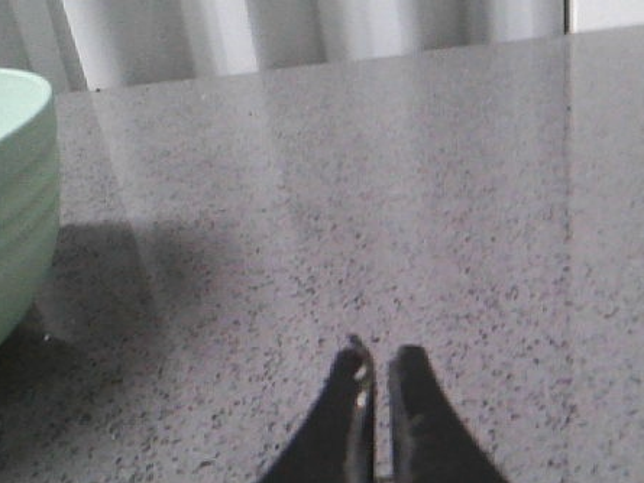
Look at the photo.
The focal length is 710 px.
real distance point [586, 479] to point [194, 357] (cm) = 15
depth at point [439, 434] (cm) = 9
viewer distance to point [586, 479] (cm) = 19
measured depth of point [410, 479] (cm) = 8
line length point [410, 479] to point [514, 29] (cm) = 62
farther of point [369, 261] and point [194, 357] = point [369, 261]
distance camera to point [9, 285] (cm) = 24
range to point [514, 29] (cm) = 64
